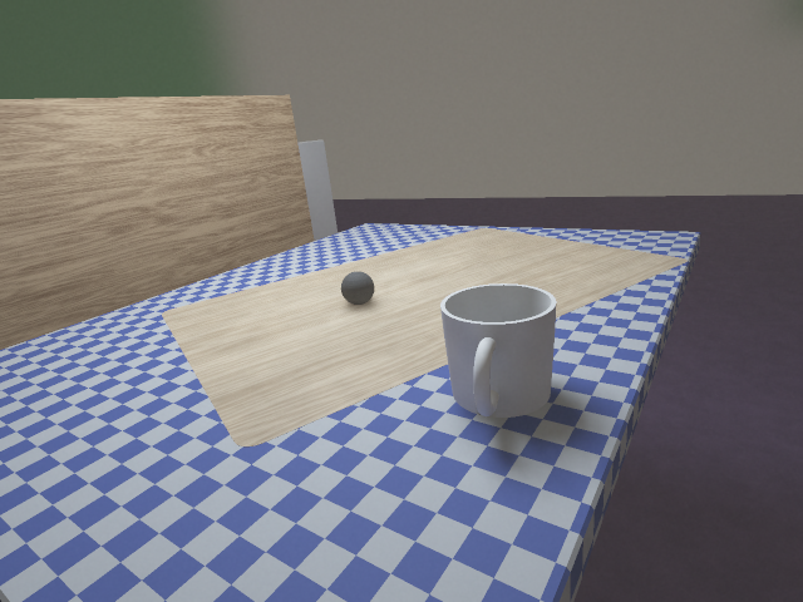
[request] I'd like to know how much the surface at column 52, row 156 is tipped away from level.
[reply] Roughly 90 deg.
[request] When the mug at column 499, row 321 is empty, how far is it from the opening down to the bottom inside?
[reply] Roughly 0.07 m.
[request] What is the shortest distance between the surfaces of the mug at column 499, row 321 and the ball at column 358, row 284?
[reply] Roughly 0.20 m.
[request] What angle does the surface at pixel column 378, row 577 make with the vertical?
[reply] Roughly 90 deg.
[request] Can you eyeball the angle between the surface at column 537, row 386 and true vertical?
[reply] Roughly 4 deg.
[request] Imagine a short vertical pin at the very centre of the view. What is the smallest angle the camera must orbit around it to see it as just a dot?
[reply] Roughly 70 deg.
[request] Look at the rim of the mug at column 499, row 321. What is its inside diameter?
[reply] Roughly 0.07 m.
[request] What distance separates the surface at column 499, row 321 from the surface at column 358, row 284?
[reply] Roughly 0.22 m.
